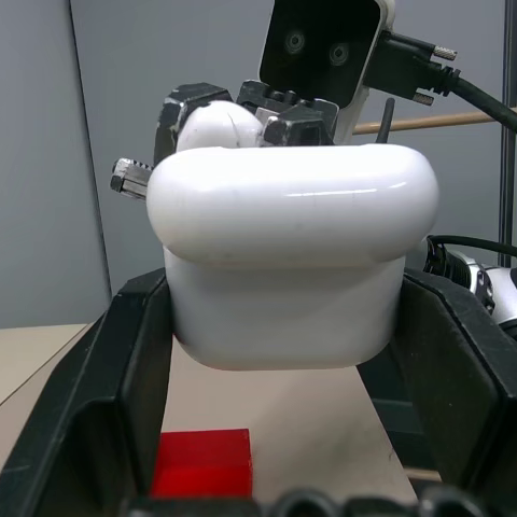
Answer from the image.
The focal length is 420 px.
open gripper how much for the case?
1.8 inches
